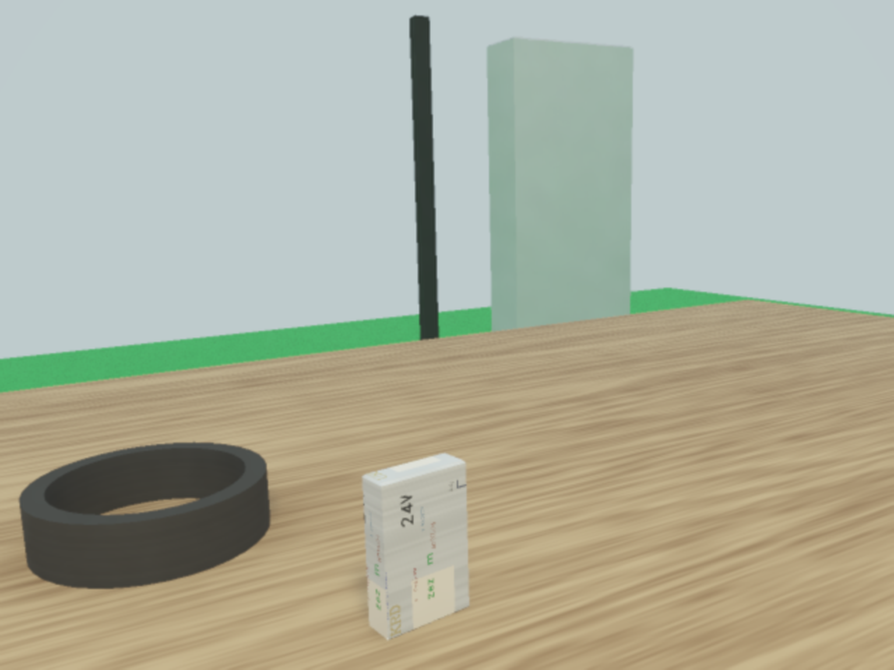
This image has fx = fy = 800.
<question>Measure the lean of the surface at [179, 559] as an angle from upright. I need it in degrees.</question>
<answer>0</answer>
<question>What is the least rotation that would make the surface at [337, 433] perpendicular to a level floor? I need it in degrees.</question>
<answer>90</answer>
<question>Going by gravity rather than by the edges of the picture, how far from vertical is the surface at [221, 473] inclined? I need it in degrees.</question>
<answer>0</answer>
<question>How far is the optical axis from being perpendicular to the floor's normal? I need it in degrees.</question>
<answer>10</answer>
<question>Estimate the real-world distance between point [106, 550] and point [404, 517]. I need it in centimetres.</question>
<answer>11.4</answer>
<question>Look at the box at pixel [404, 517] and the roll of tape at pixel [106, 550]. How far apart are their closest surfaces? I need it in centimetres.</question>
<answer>7.6</answer>
